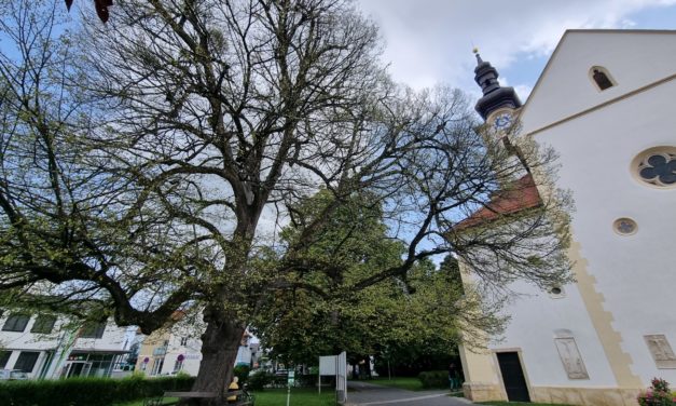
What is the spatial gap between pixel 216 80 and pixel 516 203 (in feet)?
27.7

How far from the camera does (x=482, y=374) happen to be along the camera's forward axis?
46.0 feet

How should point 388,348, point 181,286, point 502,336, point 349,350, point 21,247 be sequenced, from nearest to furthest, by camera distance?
point 21,247 → point 181,286 → point 502,336 → point 349,350 → point 388,348

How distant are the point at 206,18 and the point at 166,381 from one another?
23.9 m

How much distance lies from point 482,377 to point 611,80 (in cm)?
1516

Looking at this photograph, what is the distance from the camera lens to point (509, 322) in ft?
45.3

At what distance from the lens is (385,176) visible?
301 inches

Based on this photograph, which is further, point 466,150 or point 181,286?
point 466,150

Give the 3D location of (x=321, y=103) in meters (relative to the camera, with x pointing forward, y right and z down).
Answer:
(6.76, -0.36, -2.19)

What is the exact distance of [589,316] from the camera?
12.1 m

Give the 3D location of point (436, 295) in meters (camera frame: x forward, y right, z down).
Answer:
(10.47, 3.34, 3.14)

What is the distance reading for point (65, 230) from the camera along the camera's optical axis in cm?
423

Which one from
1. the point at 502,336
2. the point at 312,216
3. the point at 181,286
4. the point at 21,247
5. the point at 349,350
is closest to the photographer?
the point at 21,247

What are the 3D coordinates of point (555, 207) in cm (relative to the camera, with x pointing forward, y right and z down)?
(774, 549, 12)

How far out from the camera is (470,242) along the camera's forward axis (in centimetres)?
698

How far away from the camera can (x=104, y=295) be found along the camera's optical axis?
5934 millimetres

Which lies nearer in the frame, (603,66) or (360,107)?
(360,107)

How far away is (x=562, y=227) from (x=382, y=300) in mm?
5200

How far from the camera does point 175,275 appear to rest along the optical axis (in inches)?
203

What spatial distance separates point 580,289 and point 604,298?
0.77 m

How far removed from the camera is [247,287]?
6.34m

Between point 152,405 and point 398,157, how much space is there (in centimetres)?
908

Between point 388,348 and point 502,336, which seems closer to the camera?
point 502,336
